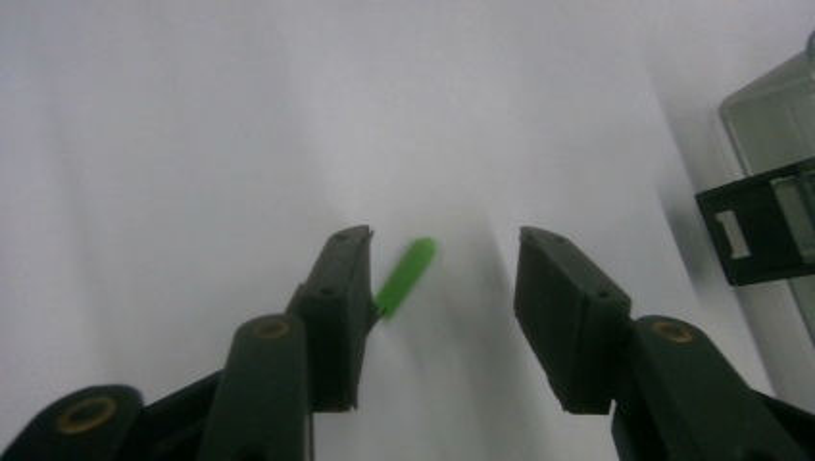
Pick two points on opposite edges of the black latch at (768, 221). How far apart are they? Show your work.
Actual size ≈ 2.6 cm
Edge pixels: (754, 175), (786, 277)
Size in pixels = √((786 - 754)² + (277 - 175)²) = 107 px
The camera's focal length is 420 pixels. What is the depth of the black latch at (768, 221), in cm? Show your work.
Depth = focal length · actual size / size in pixels = 420 · 2.6 / 107 = 10.2 cm
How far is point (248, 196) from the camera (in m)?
0.12
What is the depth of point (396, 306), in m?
0.12
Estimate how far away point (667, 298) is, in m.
0.12
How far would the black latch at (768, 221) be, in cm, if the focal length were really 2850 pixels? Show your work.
Depth = focal length · actual size / size in pixels = 2850 · 2.6 / 107 = 69.3 cm
